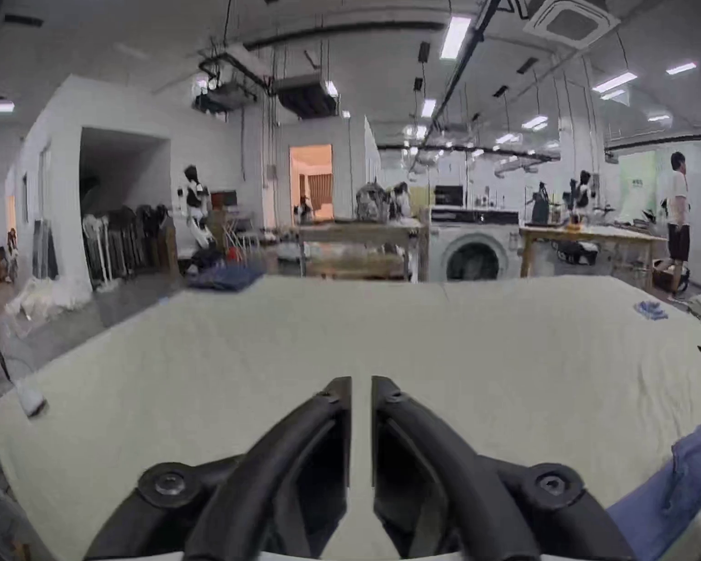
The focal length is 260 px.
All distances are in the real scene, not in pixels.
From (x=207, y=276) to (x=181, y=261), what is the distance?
301.8 centimetres

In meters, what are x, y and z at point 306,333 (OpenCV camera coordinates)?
(-0.109, 0.133, 0.642)

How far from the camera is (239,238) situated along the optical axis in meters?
4.39

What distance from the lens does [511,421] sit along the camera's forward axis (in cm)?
32.8

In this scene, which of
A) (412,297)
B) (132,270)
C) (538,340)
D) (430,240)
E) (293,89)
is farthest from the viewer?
(293,89)

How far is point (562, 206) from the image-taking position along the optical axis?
4.47 m

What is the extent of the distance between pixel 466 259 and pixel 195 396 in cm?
163.9

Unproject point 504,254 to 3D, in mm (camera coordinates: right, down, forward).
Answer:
(970, -155, 1460)

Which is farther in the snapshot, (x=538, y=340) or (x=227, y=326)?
(x=227, y=326)

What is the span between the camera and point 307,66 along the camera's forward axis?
584.5 cm

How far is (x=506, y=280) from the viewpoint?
979 millimetres

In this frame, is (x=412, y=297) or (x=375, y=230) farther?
(x=375, y=230)

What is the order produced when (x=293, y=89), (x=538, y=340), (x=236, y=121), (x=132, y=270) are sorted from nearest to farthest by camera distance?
1. (x=538, y=340)
2. (x=132, y=270)
3. (x=293, y=89)
4. (x=236, y=121)

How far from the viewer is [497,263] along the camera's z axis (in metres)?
1.49

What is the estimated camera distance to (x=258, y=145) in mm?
5500

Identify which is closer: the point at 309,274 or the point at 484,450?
the point at 484,450

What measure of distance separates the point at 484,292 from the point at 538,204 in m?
1.59

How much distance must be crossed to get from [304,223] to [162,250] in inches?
146.94

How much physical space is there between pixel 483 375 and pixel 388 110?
9155 mm

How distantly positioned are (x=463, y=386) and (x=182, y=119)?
5955mm

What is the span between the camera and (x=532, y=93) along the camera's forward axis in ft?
16.75

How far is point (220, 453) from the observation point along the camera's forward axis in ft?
0.94

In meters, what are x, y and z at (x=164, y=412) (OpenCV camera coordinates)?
(-0.313, 0.228, 0.332)
